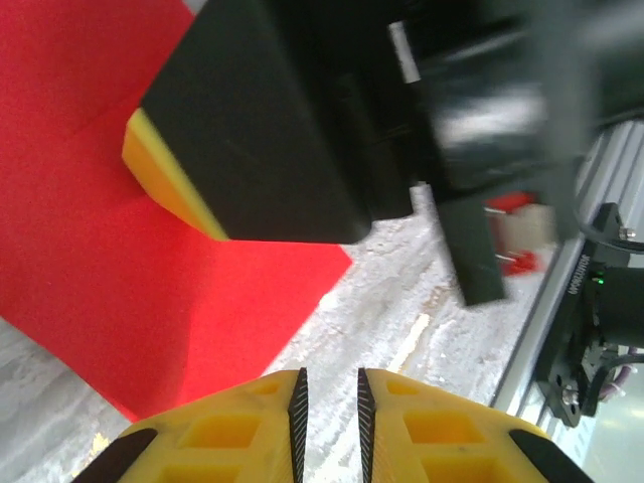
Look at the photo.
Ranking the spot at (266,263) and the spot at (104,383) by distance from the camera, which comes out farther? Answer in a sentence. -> I'd go with the spot at (266,263).
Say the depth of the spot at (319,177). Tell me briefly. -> Roughly 8.2 cm.
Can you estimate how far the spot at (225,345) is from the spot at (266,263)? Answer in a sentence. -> It's about 3.2 cm.
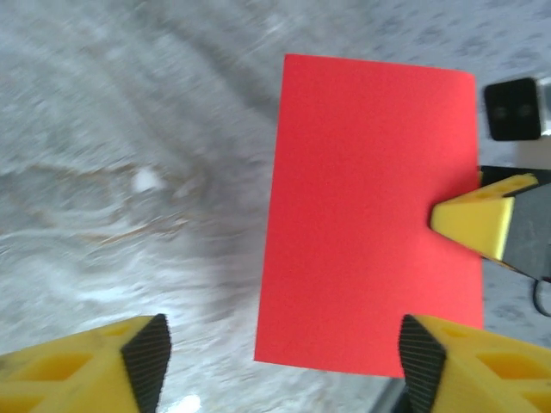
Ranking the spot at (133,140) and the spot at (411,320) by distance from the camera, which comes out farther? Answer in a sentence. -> I'd go with the spot at (133,140).
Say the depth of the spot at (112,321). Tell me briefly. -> Roughly 19.4 cm.
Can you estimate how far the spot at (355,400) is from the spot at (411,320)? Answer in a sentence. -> It's about 33.6 cm.
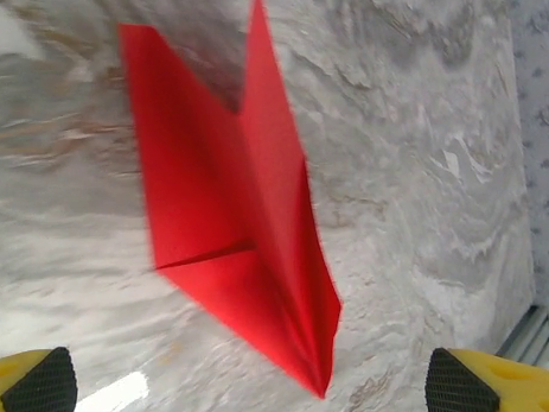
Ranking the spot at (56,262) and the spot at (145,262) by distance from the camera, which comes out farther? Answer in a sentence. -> I'd go with the spot at (145,262).
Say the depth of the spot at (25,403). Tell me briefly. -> Roughly 7.3 cm.
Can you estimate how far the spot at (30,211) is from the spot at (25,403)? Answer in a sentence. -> It's about 8.6 cm.
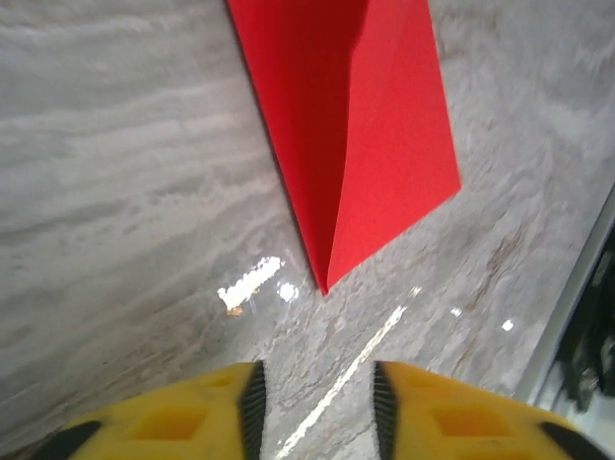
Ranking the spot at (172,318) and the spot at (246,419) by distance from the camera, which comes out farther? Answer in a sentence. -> I'd go with the spot at (172,318).
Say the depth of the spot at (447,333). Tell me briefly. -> Roughly 17.7 cm.
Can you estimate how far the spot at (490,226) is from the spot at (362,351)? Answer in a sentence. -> It's about 10.4 cm.
